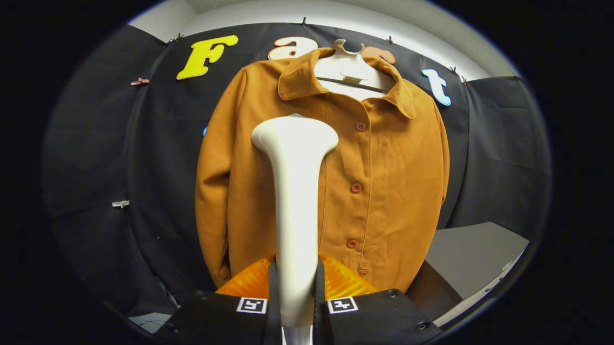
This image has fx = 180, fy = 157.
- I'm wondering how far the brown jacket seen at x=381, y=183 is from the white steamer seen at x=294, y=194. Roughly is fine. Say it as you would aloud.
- One hundred sixty-three millimetres.
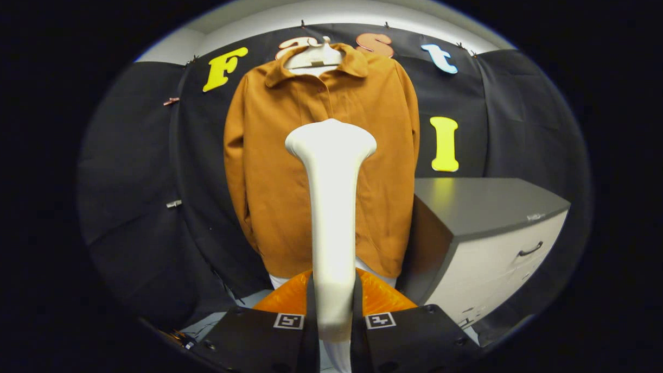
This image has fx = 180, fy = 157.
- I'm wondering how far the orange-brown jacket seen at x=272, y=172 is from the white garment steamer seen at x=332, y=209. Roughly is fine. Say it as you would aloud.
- Two hundred fifty-nine millimetres.
